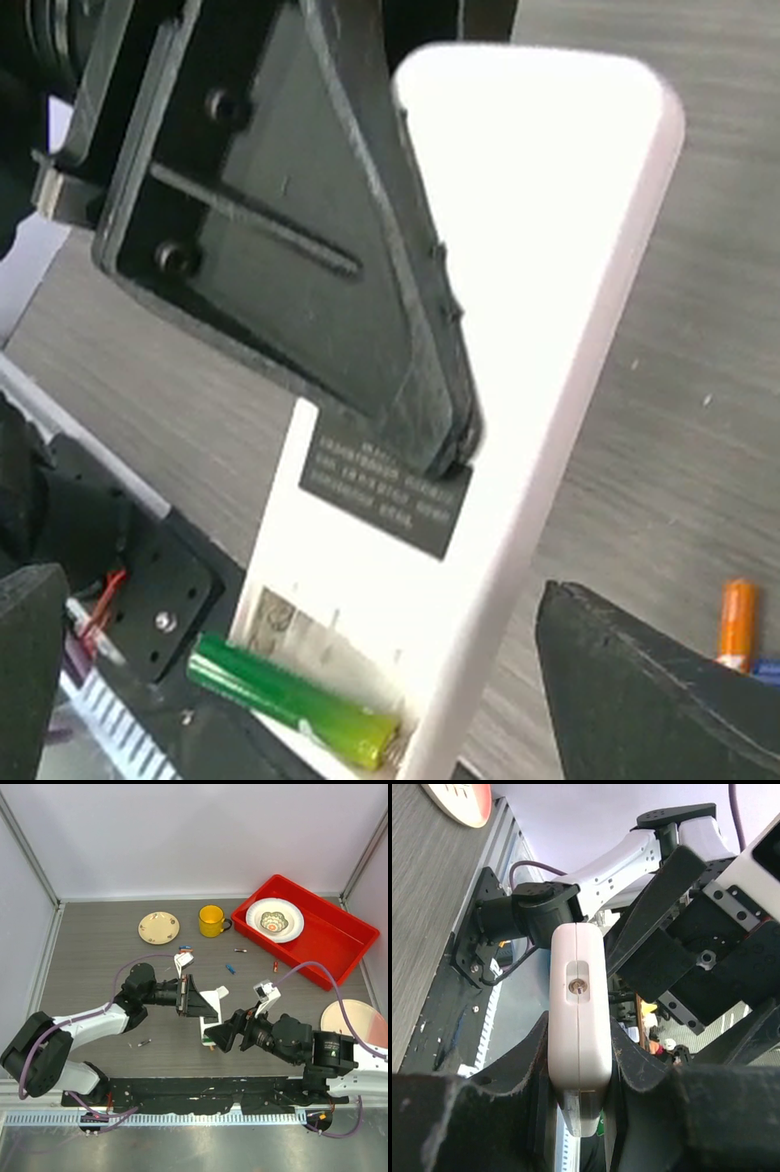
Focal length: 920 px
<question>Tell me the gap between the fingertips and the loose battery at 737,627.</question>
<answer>About 218mm.</answer>
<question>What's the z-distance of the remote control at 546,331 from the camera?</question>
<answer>The depth is 138mm.</answer>
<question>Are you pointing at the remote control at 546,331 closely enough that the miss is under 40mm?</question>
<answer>no</answer>
